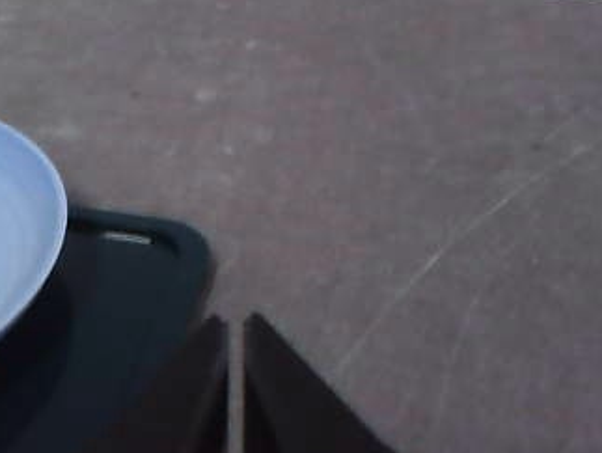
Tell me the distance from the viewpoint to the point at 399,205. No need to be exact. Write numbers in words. forty-one centimetres
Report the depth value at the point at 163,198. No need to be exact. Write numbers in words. thirty-nine centimetres
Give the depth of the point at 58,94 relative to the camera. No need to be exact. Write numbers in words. forty-seven centimetres
